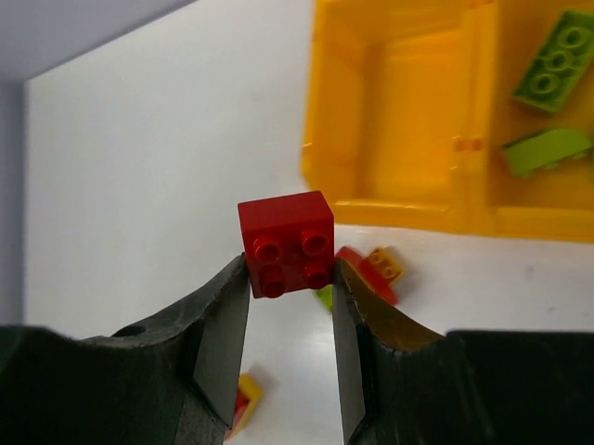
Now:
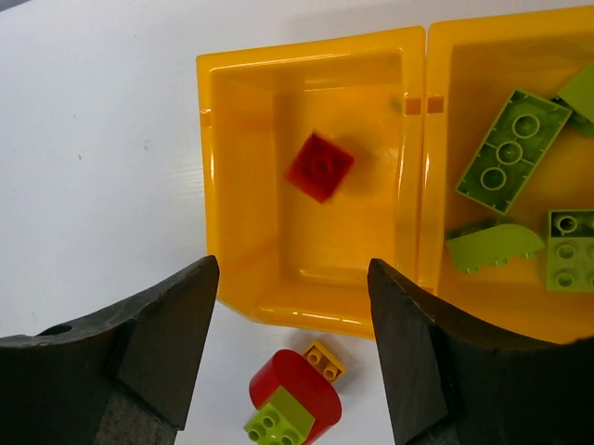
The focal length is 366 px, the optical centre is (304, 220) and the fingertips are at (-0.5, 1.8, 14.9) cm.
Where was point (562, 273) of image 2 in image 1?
out of view
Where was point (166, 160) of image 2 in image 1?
[273, 108]
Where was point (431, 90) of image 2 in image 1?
out of view
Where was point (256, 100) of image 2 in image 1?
[353, 43]
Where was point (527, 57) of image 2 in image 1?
out of view
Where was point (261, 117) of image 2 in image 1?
[354, 59]
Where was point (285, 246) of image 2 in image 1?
[361, 168]
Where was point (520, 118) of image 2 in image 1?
[568, 32]
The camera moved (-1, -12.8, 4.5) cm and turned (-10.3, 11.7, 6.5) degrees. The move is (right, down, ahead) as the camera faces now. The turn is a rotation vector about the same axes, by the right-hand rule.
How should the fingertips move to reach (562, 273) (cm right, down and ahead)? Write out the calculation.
In image 1: out of view, so can't triangulate
Depth by eye ~ 19.8 cm
Right of the camera ~ 14.2 cm
Down from the camera ~ 2.9 cm
From the fingertips = (right, down, depth) - fingertips = (14.2, 2.9, 19.8) - (-0.5, 1.8, 14.9) = (14.7, 1.1, 4.9) cm
Between the fingers? no
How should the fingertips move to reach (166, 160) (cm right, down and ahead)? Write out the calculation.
In image 1: (273, 108)
Lens distortion: small
Corrected for the turn = (273, 108) rotated by (10.3, -11.7, -6.5) degrees = (171, 33)
Shift in y = 33 - 160 = -127 px
Pixels from centre = 33 - 220 = -187 px
Depth = (focal length * move down - pixels from centre * move ahead) / shift = (366 * (-12.8) - (-187) * 4.5) / (-127) = (-4684.8 - (-841.5)) / (-127) = -3843.3 / (-127) = 30.3 cm
Right of the camera = (x - centre x) * depth / focal length = (166 - 304) * 30.3 / 366 = -11.4 cm
Down from the camera = (y - centre y) * depth / focal length = (160 - 220) * 30.3 / 366 = -5.0 cm
From the fingertips = (right, down, depth) - fingertips = (-11.4, -5.0, 30.3) - (-0.5, 1.8, 14.9) = (-10.9, -6.8, 15.4) cm
Between the fingers? no
